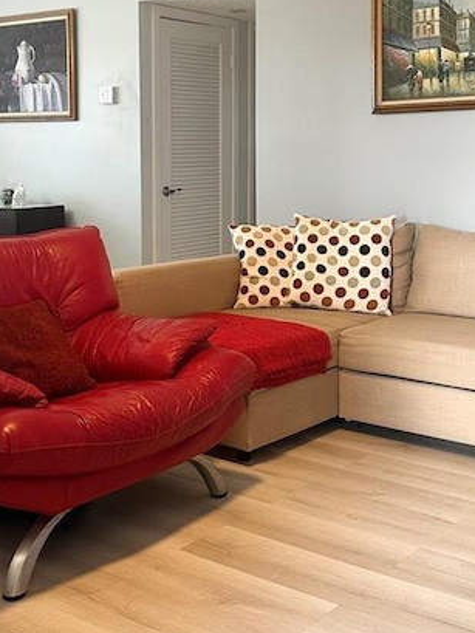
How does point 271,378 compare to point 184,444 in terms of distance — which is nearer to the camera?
point 184,444

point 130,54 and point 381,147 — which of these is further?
point 130,54

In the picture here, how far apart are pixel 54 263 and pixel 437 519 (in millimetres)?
1566

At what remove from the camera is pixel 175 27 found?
5890mm

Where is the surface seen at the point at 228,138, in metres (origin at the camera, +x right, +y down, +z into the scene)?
(-0.07, -1.30, 6.59)

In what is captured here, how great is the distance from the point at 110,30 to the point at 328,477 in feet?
11.4

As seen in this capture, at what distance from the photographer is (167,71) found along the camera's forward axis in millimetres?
5890

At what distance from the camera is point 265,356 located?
11.6 feet

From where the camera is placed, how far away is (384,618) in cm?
248

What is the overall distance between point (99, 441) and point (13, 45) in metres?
4.42

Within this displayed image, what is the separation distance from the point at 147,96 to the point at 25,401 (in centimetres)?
360

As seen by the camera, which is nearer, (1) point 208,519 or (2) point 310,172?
(1) point 208,519

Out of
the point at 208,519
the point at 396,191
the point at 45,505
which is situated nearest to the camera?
the point at 45,505

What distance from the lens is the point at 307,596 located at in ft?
8.49

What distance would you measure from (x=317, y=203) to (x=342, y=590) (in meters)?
2.76

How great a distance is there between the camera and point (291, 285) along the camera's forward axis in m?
4.42

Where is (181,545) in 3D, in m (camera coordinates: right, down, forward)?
(-0.17, 0.69, 2.91)

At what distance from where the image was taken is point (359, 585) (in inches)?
104

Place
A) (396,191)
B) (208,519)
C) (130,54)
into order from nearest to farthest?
(208,519) → (396,191) → (130,54)

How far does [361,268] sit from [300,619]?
212 cm

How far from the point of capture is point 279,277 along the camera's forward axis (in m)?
4.44

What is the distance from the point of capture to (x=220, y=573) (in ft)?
8.93

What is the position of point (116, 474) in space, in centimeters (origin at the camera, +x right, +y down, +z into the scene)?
(-35, 45, 272)
